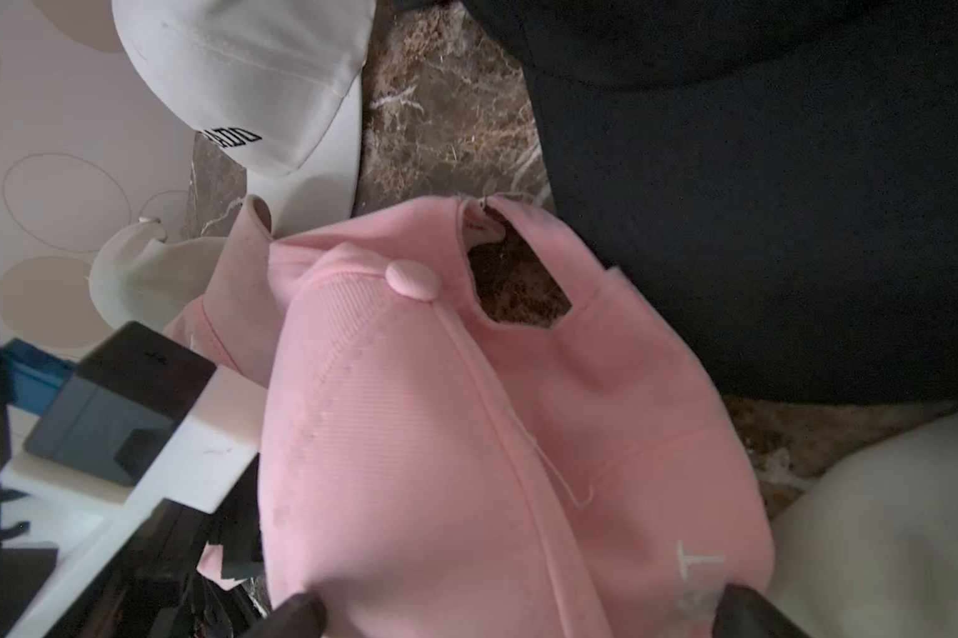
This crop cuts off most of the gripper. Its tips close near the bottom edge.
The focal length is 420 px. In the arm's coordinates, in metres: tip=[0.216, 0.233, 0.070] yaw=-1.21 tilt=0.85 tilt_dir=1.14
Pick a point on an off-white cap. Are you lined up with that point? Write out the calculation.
Off-white cap: pixel (250, 66)
Going straight down, the gripper lands at: (524, 612)
Gap right in the picture ≈ -0.175 m
Gap up in the picture ≈ 0.210 m
Picture right, in the arm's axes = (cos(yaw), sin(yaw)) = (cos(-1.21), sin(-1.21)) = (0.353, -0.936)
Picture up, in the arm's axes = (-sin(yaw), cos(yaw)) = (0.936, 0.353)
Move = gap right × picture right + gap up × picture up = -0.175 × (0.353, -0.936) + 0.210 × (0.936, 0.353) = (0.135, 0.238) m
Goal = tip + move = (0.216, 0.233) + (0.135, 0.238) = (0.351, 0.471) m
Distance to move = √(0.135² + 0.238²) = 0.274 m
Lined up (within 0.02 m)? 0.274 ≥ 0.02, so no
